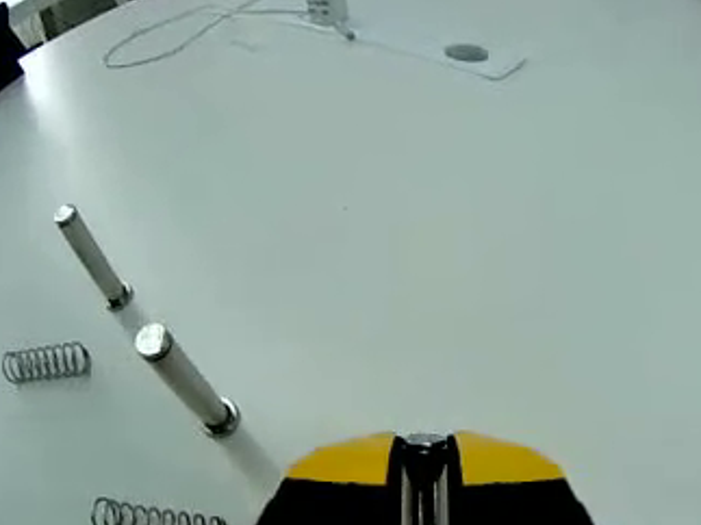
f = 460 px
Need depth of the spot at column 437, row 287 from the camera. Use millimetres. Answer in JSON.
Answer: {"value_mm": 201}
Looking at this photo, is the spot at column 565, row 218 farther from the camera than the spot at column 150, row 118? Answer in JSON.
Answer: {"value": false}
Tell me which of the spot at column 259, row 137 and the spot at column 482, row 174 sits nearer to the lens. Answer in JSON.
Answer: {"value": "spot at column 482, row 174"}
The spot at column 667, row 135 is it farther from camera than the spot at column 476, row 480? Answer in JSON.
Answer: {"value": true}
